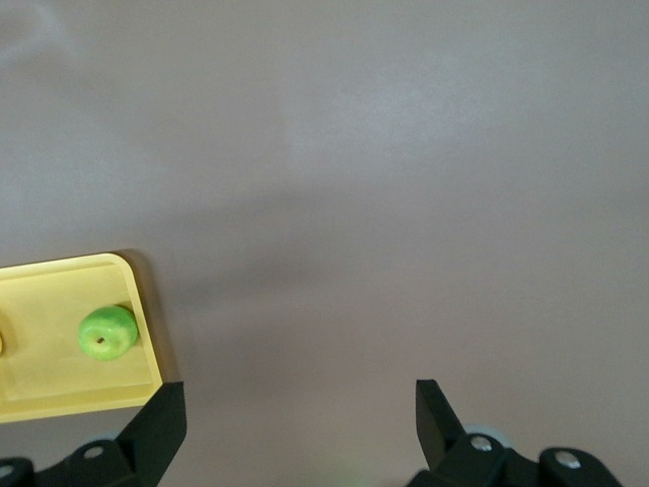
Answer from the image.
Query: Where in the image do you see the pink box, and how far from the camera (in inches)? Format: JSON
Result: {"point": null, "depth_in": null}
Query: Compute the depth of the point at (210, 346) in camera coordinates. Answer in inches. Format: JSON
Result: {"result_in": 25.9}
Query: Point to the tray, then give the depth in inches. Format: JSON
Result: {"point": [61, 380], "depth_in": 26.6}
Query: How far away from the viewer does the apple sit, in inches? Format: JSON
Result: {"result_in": 22.8}
